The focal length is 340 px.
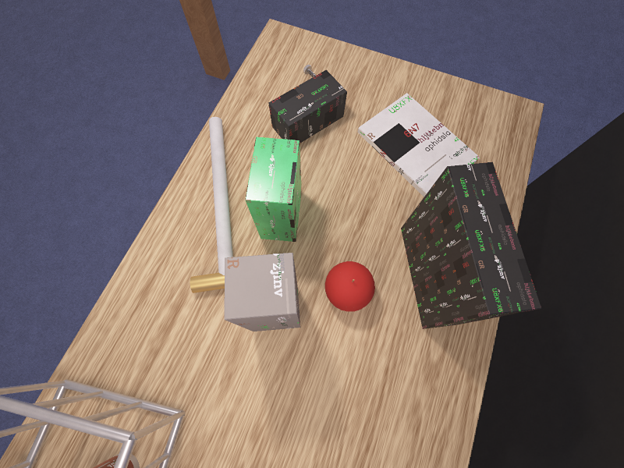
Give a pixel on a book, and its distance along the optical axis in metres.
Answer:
[415,143], 0.638 metres

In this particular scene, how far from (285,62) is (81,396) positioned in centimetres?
68.3

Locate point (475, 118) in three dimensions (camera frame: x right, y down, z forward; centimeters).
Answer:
(32.6, -23.0, 67.6)

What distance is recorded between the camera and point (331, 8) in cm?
208.9

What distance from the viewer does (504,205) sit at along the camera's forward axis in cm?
38.1

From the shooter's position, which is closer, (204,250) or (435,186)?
(435,186)

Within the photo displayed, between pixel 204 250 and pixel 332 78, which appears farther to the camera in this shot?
pixel 332 78

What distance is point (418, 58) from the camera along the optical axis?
1964 mm

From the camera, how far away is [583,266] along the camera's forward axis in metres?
0.604

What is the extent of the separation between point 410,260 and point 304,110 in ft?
1.038

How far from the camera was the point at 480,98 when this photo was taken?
69.3cm

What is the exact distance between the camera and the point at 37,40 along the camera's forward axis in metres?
1.971

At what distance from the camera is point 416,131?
0.647 meters

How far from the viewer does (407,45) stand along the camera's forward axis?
6.545 feet

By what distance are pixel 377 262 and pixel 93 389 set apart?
47.2 centimetres

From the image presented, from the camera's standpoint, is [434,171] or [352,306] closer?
[352,306]

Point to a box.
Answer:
(308, 108)

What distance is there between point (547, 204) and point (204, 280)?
78.6 centimetres

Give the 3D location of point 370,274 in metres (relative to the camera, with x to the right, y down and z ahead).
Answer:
(0.087, 0.060, 0.510)
